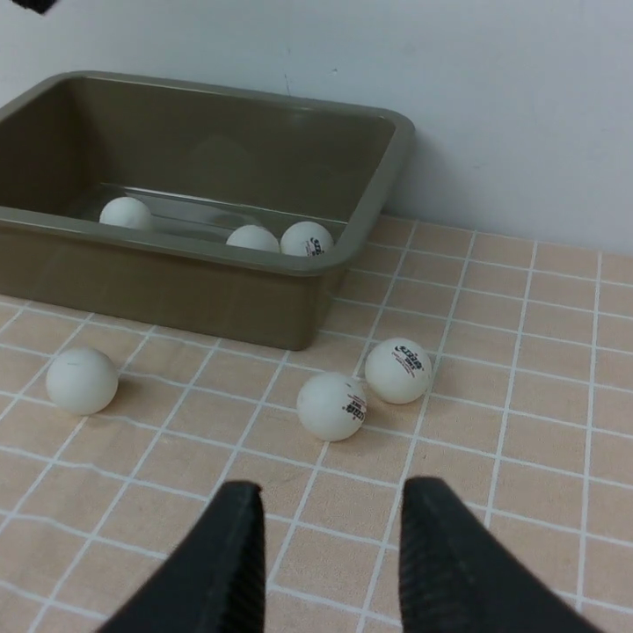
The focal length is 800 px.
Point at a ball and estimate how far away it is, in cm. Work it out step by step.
Position in the image: (83, 374)
Opposite edges: (50, 365), (113, 396)
Size in the image = sqrt((113 - 50)^2 + (396 - 365)^2) = 70 px
Real size: about 4.0 cm
Depth = focal length * real size / size in the image = 800 * 4.0 / 70 = 45.7 cm
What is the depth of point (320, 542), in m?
0.409
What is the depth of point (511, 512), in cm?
42.4
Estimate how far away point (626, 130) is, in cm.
56.9
